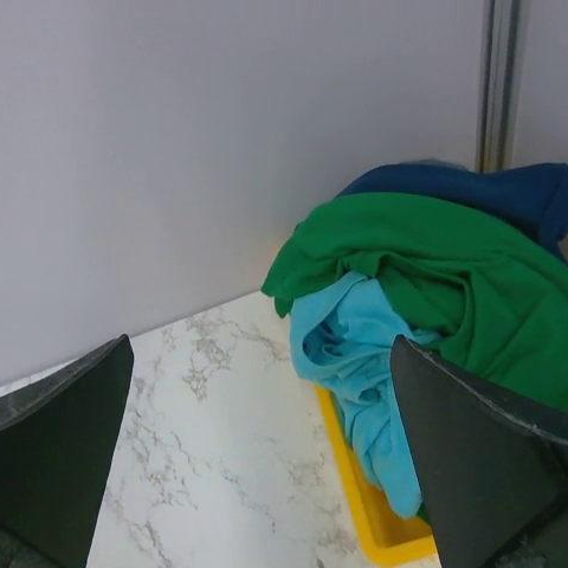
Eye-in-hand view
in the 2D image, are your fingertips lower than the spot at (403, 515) nope
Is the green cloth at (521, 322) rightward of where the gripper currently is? yep
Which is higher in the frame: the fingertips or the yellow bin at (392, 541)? the fingertips
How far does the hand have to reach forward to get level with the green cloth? 10.2 cm
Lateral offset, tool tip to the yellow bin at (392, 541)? 10.1 cm to the right
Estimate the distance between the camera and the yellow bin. 35.7 cm
